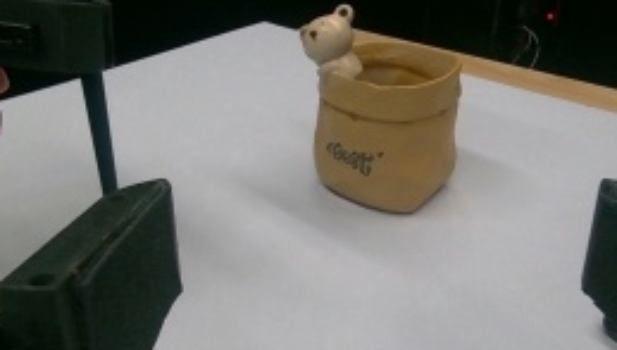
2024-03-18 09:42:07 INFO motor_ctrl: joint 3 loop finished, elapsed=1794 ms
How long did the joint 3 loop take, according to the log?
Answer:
The joint 3 loop took 1794 ms.
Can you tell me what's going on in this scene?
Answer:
A decorative container with a small bear figure on its edge sits on a pale table, with dark gripper parts showing at the left and right edges. The background is mostly dark, with a tiny red light near the top right.
Is the cup at (384, 129) or is point (127, 175) the farther one from the camera?
Answer:
point (127, 175)
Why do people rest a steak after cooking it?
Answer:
Resting lets the juices settle back through the meat, so less runs out when it's cut.
Point (325, 20) from the cup at (384, 129), distance in cm?
Answer:
6.4 cm
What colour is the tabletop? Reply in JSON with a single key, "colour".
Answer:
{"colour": "white"}
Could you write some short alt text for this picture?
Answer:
A tan, sack-shaped pot with a little bear peeking over its rim stands on a white table.
